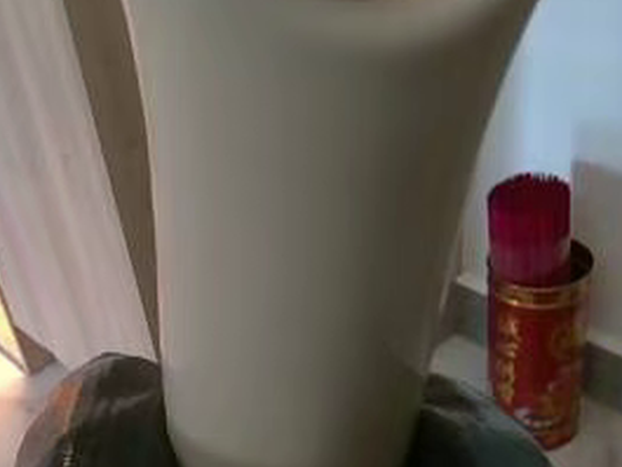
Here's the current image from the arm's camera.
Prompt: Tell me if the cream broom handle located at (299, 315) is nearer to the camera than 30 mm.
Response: no

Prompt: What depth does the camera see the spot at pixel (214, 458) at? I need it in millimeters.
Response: around 74 mm

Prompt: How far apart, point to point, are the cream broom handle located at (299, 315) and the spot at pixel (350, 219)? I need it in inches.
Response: around 0.3 in

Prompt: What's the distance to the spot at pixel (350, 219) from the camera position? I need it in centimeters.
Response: around 6.3 cm

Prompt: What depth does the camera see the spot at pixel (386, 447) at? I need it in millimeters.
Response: around 76 mm

